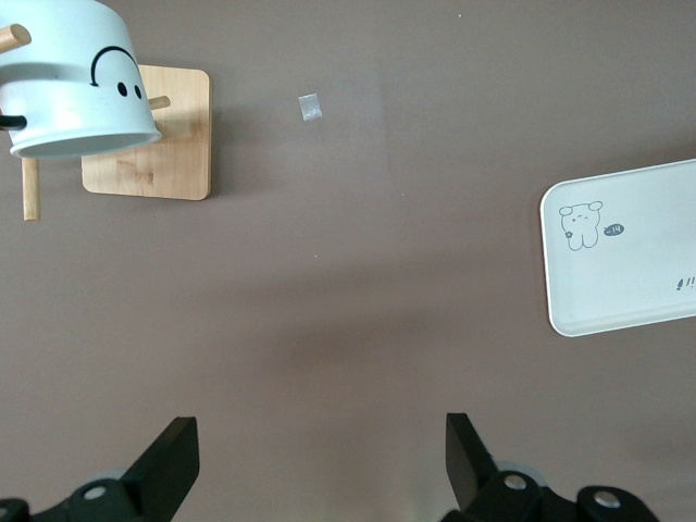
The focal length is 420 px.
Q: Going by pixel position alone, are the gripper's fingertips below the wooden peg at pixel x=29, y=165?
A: yes
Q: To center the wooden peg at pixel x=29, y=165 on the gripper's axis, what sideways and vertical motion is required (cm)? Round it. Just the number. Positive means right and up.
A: -23, 12
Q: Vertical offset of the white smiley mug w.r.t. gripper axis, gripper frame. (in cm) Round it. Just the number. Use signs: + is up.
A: 17
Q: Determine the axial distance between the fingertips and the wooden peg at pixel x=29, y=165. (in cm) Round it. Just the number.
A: 16
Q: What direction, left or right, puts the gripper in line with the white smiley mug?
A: left
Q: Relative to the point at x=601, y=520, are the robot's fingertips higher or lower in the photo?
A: higher
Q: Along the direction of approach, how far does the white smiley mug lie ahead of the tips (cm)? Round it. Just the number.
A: 11
